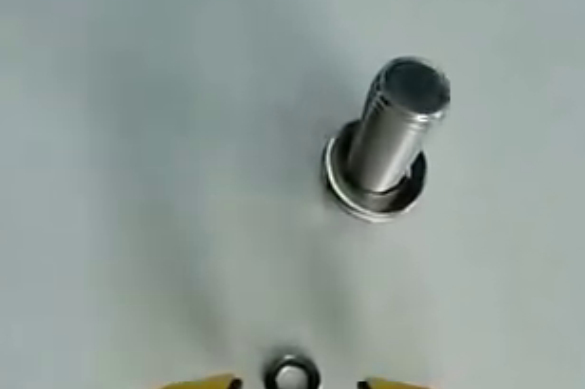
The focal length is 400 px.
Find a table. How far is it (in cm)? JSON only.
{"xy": [38, 124], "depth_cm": 16.3}
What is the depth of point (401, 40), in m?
0.171
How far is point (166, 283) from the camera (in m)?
0.142
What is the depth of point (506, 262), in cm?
14.1
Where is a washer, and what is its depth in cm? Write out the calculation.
Pixel: (293, 382)
Opposite edges: (264, 381), (320, 381)
Apparent size = 320 - 264 = 56 px
Physical size ≈ 1.9 cm
Distance from the camera = focal length * physical size / apparent size = 400 * 1.9 / 56 = 13.6 cm
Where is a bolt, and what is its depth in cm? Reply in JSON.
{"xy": [386, 139], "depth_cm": 9.9}
